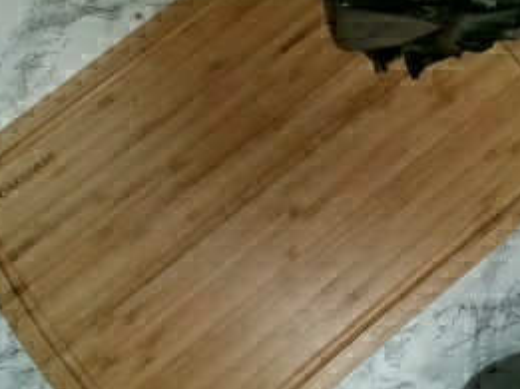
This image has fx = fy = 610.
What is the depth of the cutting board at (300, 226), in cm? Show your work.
Actual size ~ 29.8 cm
Endpoints: (147, 22), (385, 340)
Apparent size = sqrt((385 - 147)**2 + (340 - 22)**2) = 397 px
Distance = focal length * actual size / apparent size = 610 * 29.8 / 397 = 45.8 cm
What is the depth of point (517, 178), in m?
0.452
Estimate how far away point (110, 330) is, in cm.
43.4
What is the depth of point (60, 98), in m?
0.470
